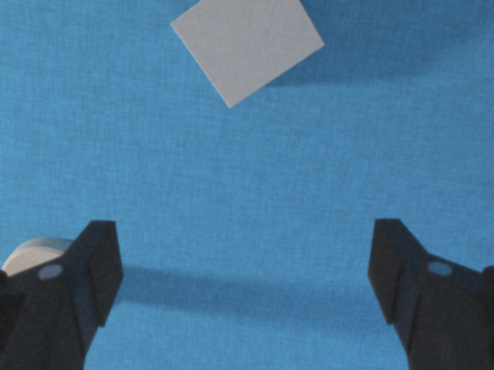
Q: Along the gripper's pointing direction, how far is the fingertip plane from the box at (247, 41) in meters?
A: 0.212 m
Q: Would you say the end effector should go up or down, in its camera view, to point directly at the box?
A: up
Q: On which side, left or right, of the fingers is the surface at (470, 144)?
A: right
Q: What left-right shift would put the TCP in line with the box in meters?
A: 0.002 m to the right
